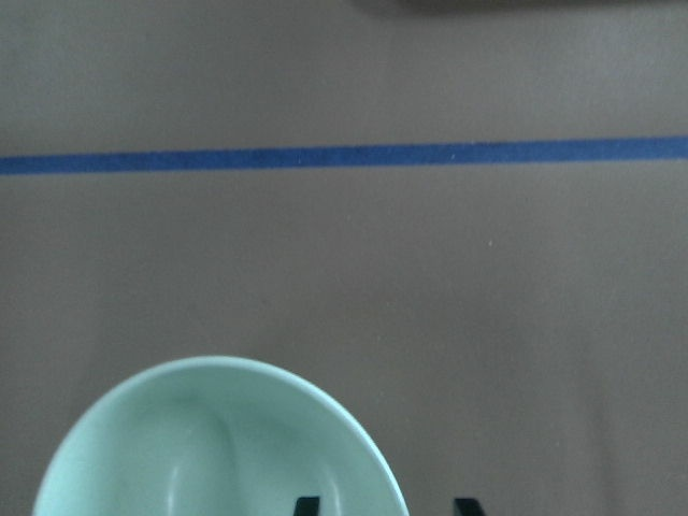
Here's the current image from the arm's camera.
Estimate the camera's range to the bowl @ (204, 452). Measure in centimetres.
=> ~22.1cm
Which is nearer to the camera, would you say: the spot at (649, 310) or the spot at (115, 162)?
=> the spot at (649, 310)
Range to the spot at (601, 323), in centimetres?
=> ~21.9cm
